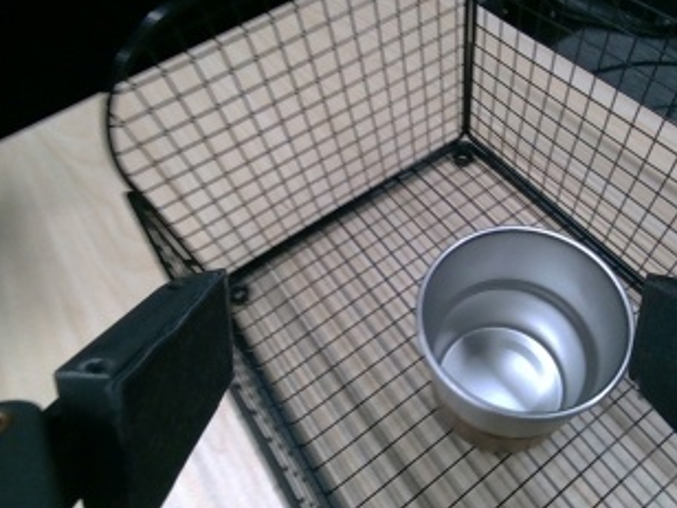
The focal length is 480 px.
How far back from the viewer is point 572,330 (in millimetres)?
209

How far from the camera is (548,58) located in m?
0.380

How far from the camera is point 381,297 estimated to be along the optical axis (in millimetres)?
285

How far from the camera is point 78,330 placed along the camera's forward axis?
315mm

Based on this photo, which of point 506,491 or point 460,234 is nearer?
point 506,491

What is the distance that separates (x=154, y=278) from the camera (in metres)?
0.327

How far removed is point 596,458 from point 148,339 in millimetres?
226

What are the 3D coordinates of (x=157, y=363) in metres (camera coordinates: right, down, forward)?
(-0.024, 0.015, 0.066)

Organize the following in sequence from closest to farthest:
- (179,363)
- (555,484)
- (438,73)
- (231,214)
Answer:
1. (179,363)
2. (555,484)
3. (231,214)
4. (438,73)

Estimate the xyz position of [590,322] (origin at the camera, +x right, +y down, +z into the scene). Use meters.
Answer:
(0.108, 0.029, 0.195)

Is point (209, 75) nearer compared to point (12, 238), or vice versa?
point (12, 238)

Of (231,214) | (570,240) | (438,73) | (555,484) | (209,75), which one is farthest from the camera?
(209,75)

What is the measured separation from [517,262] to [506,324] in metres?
0.048

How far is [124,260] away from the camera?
1.113ft

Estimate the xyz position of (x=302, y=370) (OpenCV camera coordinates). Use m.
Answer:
(-0.020, 0.065, 0.270)

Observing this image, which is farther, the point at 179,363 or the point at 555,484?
the point at 555,484

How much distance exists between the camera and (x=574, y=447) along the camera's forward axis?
22.1 centimetres

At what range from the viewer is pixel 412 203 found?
1.049 feet

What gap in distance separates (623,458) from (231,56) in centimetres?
43.7

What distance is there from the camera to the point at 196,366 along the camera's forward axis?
0.078 m

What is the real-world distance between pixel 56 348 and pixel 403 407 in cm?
21.8

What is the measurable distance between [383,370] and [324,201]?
0.430 feet

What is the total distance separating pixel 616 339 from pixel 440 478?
109 mm
